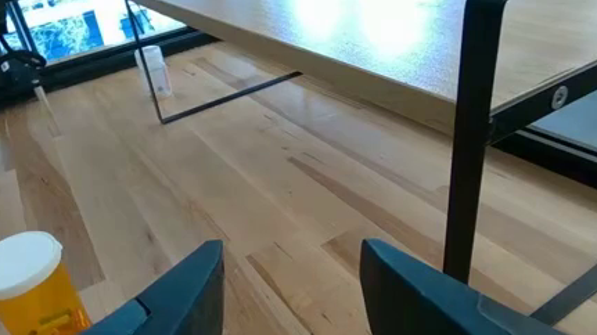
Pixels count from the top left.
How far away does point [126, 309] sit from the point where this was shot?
about 0.068 m
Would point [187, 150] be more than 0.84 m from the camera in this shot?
no
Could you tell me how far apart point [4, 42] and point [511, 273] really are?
about 0.679 m
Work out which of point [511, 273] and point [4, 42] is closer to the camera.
point [511, 273]
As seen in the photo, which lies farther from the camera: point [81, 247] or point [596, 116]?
point [596, 116]
